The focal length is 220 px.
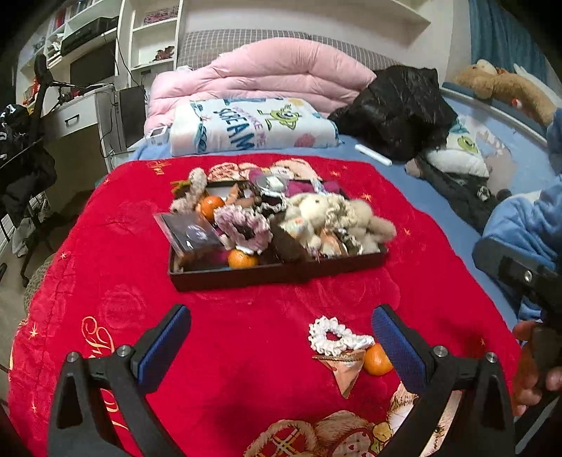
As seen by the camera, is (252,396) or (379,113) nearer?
(252,396)

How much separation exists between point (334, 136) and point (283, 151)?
0.23m

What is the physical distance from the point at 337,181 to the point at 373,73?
820mm

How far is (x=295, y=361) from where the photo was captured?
0.21 metres

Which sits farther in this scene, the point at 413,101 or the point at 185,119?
the point at 413,101

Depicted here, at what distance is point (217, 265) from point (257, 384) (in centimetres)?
15.8

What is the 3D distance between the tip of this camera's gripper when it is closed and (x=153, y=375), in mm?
88

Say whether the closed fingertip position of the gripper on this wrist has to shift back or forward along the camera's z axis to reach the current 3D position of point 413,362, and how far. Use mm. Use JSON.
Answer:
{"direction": "back", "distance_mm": 68}

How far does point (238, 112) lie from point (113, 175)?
0.47 metres

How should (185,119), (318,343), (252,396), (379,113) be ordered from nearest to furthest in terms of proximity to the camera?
(252,396), (318,343), (185,119), (379,113)

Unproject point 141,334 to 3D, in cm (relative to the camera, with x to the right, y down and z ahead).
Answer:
(-16.7, 11.0, 19.8)

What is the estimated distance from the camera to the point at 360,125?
78.1cm

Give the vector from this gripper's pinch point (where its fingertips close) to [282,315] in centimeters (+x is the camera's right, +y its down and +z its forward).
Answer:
(0.1, 5.6, 12.3)

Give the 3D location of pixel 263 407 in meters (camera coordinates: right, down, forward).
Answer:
(-0.018, 0.162, 0.165)

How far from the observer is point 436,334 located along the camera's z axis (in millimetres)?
234

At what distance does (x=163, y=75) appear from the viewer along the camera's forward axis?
76.5 centimetres

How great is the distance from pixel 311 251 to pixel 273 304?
8.4 centimetres

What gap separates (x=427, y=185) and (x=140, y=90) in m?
1.55

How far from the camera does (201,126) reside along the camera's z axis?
1.837ft

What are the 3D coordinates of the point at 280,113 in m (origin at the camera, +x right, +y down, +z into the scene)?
(-0.005, -0.483, 0.710)

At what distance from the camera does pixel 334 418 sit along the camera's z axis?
15.4cm

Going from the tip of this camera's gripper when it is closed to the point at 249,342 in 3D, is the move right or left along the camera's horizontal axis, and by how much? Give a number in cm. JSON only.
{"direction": "left", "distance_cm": 3.5}

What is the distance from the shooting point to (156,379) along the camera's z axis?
0.06m

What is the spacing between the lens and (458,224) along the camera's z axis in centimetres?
50.4

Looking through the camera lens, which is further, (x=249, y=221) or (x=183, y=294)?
(x=183, y=294)

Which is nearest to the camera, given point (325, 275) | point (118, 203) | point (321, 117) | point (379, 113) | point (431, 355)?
point (431, 355)

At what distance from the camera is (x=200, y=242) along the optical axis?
0.25 metres
